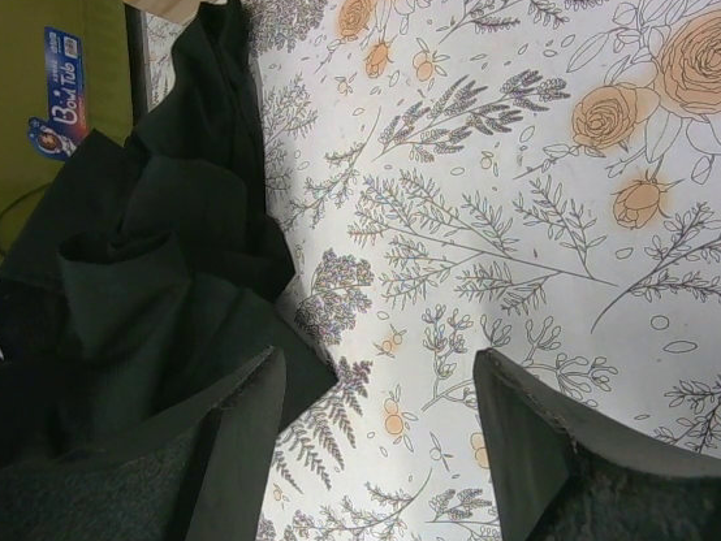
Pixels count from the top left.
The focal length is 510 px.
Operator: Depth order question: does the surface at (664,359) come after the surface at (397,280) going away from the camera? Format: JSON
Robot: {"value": false}
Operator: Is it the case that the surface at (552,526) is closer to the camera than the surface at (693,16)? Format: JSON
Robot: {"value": true}
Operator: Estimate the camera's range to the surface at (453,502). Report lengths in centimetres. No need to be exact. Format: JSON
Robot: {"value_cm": 25}
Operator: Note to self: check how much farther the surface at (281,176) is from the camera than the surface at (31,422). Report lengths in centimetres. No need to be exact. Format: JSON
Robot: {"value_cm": 7}
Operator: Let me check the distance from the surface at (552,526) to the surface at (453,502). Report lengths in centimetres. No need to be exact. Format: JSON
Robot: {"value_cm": 19}
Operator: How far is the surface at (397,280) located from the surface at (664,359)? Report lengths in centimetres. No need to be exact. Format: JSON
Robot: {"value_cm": 14}
